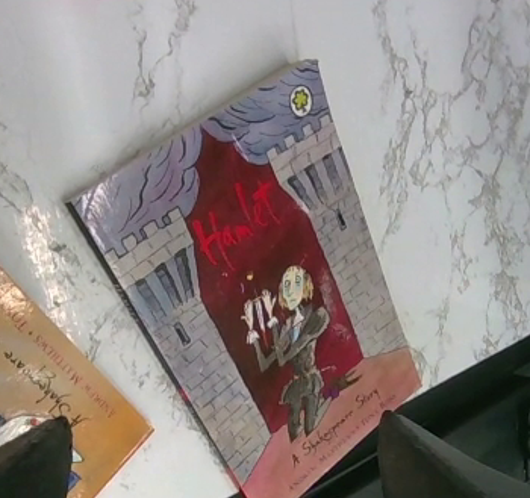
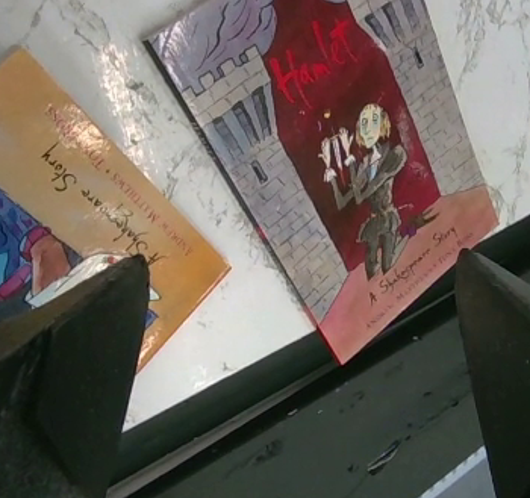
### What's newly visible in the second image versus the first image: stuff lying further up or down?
down

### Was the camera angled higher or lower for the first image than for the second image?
higher

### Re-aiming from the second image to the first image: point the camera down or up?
up

